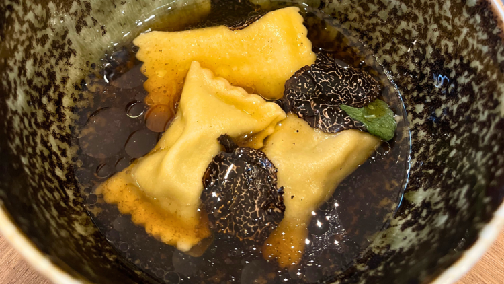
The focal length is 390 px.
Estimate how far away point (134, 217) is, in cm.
11.3
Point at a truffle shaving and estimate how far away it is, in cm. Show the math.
Pixel: (242, 193)
Edge pixels: (225, 135), (257, 241)
Span in the image = sqrt((257 - 225)^2 + (241 - 135)^2) = 111 px
Physical span ≈ 3.1 cm
Distance from the camera = focal length * physical span / span in the image = 390 * 3.1 / 111 = 10.9 cm
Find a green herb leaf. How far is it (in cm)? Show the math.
Pixel: (374, 118)
Edge pixels: (341, 104), (396, 128)
Span in the image = sqrt((396 - 341)^2 + (128 - 104)^2) = 60 px
Physical span ≈ 1.9 cm
Distance from the camera = focal length * physical span / span in the image = 390 * 1.9 / 60 = 12.3 cm
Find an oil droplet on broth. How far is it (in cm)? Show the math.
Pixel: (140, 143)
Edge pixels: (126, 153), (156, 133)
Span in the image = sqrt((156 - 126)^2 + (153 - 133)^2) = 36 px
Physical span ≈ 1.1 cm
Distance from the camera = focal length * physical span / span in the image = 390 * 1.1 / 36 = 11.9 cm
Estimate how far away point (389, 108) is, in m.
0.126
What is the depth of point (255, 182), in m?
0.105
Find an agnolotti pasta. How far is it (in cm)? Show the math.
Pixel: (189, 157)
Edge pixels: (140, 223), (240, 88)
Span in the image = sqrt((240 - 140)^2 + (223 - 88)^2) = 168 px
Physical span ≈ 4.9 cm
Distance from the camera = focal length * physical span / span in the image = 390 * 4.9 / 168 = 11.4 cm
